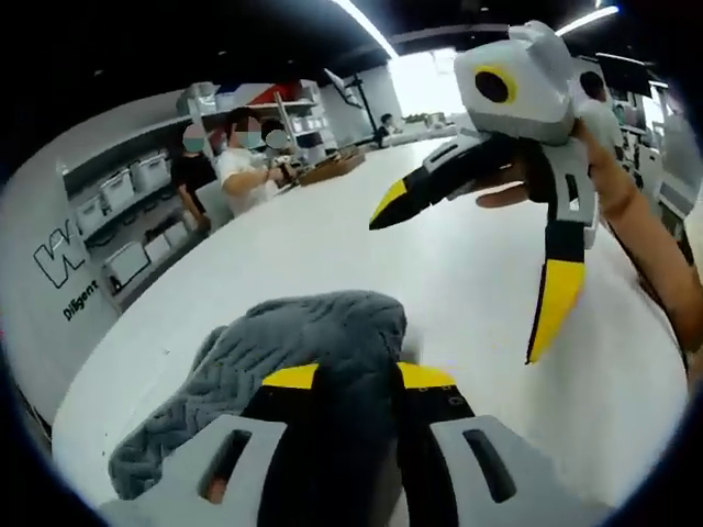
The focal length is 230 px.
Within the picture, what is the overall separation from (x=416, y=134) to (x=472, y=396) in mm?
3000

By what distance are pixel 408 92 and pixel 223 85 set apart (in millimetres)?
3794

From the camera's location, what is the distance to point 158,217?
181.4 centimetres

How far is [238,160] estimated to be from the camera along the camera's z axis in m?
1.139

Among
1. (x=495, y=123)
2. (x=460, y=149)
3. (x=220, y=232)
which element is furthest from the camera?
(x=220, y=232)

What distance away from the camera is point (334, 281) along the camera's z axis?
0.903 ft

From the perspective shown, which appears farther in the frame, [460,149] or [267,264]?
[267,264]

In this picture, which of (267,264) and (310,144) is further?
(310,144)

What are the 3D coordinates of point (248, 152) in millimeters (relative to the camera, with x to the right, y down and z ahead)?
(-665, -686, 1213)

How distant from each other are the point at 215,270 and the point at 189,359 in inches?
11.18

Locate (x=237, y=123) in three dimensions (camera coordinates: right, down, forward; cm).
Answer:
(-71.8, -84.5, 109.2)

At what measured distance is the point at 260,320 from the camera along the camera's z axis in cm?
17.1

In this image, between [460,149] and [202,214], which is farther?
[202,214]

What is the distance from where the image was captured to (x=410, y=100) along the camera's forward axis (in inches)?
164.95

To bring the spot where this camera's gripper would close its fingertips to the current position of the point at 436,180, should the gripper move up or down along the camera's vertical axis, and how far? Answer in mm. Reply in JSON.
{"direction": "up", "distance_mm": 115}

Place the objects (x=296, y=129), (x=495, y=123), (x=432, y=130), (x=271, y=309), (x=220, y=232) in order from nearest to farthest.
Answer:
(x=495, y=123), (x=271, y=309), (x=220, y=232), (x=432, y=130), (x=296, y=129)

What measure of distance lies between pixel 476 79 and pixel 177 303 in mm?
570

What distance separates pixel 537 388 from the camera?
0.096 meters

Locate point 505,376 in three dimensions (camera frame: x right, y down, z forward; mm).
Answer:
(97, 73, 115)

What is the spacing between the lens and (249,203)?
1.129 meters

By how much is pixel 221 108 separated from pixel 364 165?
231.4 cm

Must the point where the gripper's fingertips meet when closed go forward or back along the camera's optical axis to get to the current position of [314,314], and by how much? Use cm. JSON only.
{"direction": "forward", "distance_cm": 3.3}

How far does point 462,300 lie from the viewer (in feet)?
0.608

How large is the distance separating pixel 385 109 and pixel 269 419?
19.023ft

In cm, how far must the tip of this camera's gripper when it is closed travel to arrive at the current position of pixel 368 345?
1.1

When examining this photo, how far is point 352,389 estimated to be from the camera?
0.110 meters

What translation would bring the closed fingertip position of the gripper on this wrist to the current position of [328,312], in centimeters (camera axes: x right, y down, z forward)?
(-1.6, -1.7, 3.0)
